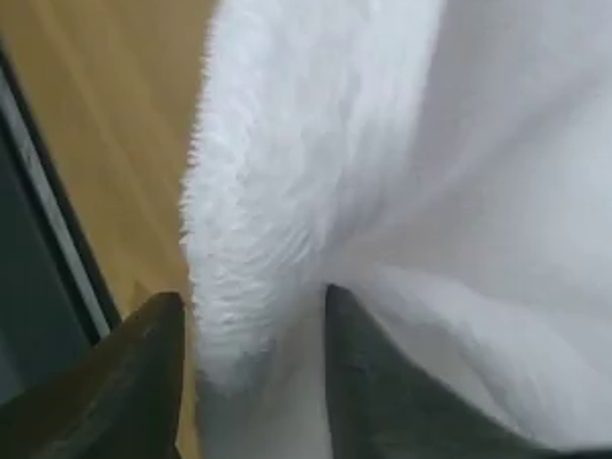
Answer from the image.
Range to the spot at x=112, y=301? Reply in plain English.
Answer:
Looks like 349 mm.
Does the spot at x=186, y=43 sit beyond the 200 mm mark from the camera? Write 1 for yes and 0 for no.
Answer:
1
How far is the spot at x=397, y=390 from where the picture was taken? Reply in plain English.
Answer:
I'd say 96 mm.
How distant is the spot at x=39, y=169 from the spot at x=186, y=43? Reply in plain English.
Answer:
They're about 92 mm apart.
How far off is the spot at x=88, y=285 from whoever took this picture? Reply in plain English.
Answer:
Estimated at 352 mm.
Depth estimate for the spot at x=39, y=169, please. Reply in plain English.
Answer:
The depth is 354 mm.
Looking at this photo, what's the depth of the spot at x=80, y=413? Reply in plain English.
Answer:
Looks like 88 mm.
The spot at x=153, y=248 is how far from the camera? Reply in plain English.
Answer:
Depth: 337 mm.
